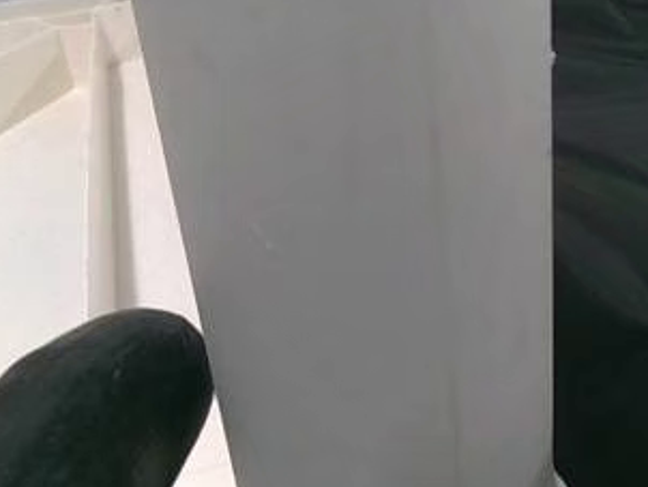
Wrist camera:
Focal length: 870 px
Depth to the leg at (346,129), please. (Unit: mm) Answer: 63
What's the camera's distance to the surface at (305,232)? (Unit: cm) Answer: 6.8
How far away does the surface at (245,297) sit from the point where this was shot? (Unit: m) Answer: 0.076
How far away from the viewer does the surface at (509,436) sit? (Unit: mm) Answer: 79
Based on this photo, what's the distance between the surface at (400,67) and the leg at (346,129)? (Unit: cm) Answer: 0.6
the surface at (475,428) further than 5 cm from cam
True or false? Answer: true
